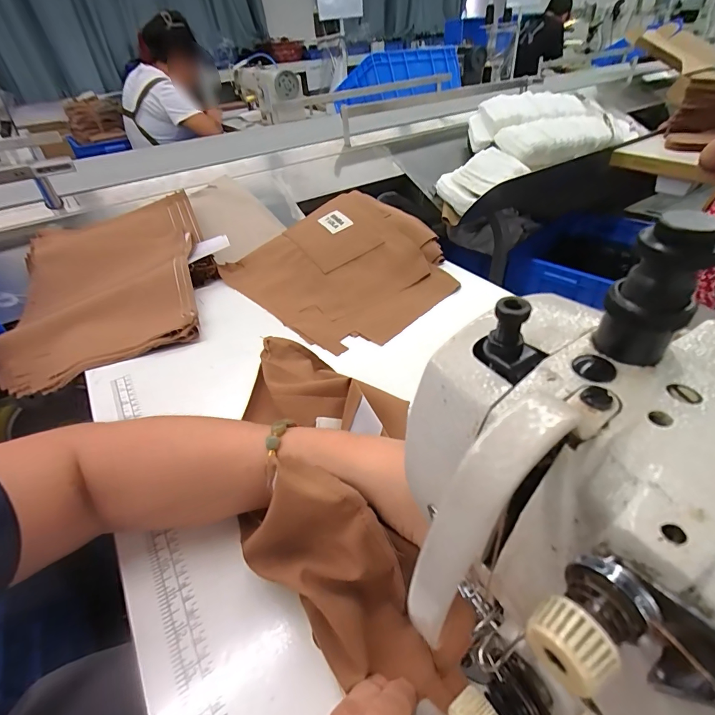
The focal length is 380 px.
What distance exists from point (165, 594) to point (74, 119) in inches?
98.29

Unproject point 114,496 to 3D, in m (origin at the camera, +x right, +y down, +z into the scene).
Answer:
(-0.172, 0.098, 0.271)

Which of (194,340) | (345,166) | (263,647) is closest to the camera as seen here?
(263,647)

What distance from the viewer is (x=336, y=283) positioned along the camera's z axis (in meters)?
0.562

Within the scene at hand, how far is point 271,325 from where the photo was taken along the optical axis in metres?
0.523

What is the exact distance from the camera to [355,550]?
0.236m

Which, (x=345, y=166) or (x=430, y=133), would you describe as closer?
(x=345, y=166)

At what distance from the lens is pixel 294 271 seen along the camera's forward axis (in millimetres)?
594

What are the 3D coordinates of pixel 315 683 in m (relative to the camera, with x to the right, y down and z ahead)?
(-0.026, 0.200, 0.234)

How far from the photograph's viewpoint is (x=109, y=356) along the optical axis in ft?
1.576

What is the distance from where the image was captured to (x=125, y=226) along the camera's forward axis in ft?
2.456

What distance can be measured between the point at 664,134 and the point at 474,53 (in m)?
1.259

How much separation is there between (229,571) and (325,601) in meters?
0.095

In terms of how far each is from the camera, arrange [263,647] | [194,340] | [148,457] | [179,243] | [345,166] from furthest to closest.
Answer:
[345,166], [179,243], [194,340], [148,457], [263,647]

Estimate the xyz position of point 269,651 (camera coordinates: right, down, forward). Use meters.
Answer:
(-0.057, 0.190, 0.247)

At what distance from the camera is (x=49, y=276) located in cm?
67.7

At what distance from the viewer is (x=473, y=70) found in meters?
2.027

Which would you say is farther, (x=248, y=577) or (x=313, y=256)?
(x=313, y=256)

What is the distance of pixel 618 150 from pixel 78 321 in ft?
4.645

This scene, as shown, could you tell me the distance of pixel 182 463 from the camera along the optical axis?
272 mm

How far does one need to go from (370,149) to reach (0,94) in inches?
47.97

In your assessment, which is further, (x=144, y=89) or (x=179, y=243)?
(x=144, y=89)

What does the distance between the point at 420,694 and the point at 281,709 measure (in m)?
0.083
